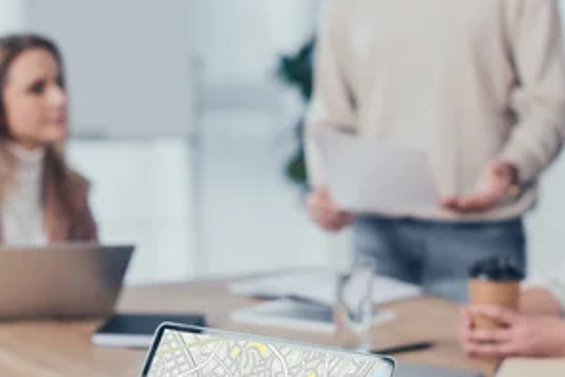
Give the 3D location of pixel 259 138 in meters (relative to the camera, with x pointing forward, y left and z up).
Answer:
(5.05, 0.08, 0.18)

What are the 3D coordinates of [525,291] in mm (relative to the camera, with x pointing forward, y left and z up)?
(2536, -457, -194)

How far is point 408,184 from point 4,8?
2.14 m

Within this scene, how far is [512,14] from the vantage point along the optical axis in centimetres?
325

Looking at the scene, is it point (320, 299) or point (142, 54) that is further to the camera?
point (142, 54)

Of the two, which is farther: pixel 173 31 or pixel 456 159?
pixel 173 31

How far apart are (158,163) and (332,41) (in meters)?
1.54

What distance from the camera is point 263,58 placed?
4998mm

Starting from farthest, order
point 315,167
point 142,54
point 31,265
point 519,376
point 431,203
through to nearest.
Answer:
point 142,54, point 315,167, point 431,203, point 31,265, point 519,376

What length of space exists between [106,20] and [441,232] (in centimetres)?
163

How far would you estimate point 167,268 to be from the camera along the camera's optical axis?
488cm

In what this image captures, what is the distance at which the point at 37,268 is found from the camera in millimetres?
2310

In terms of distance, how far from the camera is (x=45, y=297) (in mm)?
2352

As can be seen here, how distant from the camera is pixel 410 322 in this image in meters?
2.39

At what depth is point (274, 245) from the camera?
5.14 m

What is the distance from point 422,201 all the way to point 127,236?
7.02ft

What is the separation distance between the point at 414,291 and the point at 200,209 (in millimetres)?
2326

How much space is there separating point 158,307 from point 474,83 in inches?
44.0

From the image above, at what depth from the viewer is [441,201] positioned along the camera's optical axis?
2.94 meters

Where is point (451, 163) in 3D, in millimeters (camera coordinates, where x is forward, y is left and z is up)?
(3314, -411, 61)

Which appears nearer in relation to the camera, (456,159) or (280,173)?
(456,159)

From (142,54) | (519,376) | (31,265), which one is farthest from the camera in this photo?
(142,54)

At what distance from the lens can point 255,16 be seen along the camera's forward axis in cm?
495
